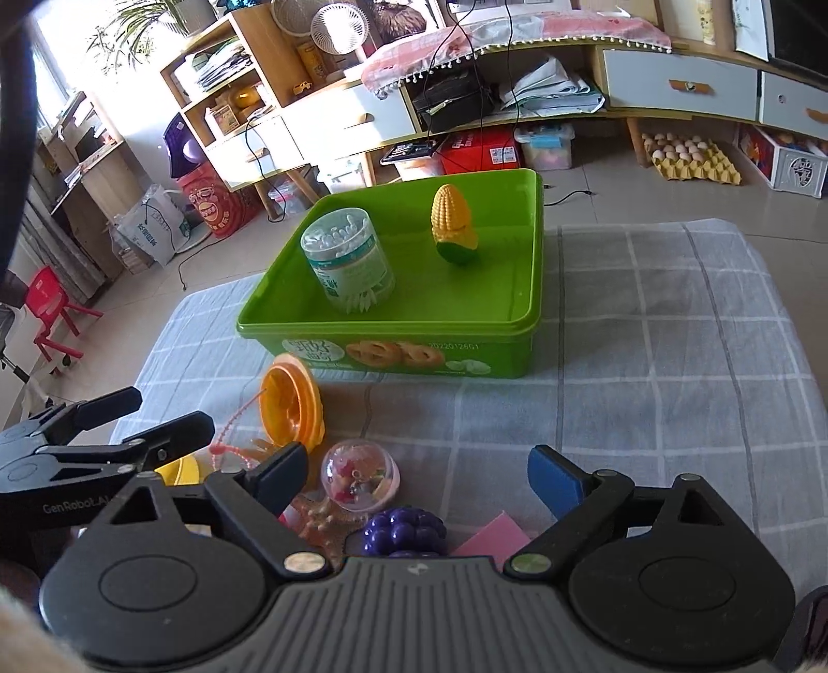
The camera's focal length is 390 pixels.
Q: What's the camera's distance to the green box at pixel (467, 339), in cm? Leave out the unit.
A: 24.2
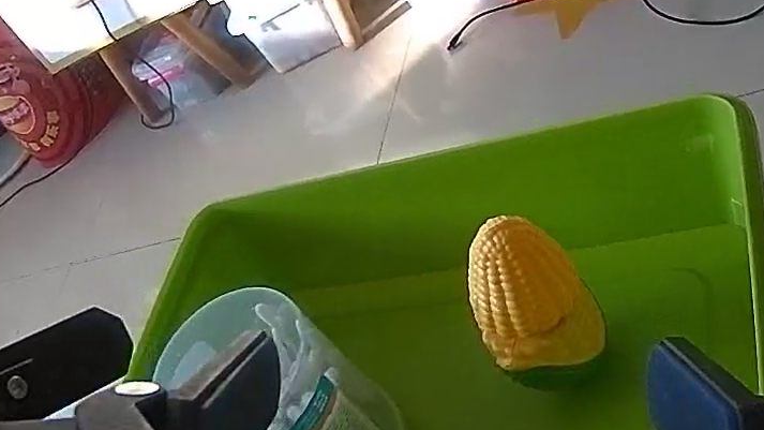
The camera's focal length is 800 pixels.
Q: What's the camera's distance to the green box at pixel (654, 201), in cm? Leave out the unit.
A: 30.9
